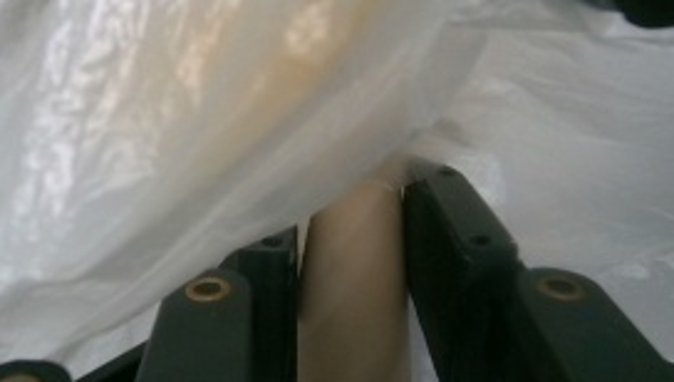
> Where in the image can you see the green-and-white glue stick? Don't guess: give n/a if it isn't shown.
n/a
> What's the 3D distance point (x=429, y=217) to point (x=511, y=254), in cm?
1.6cm
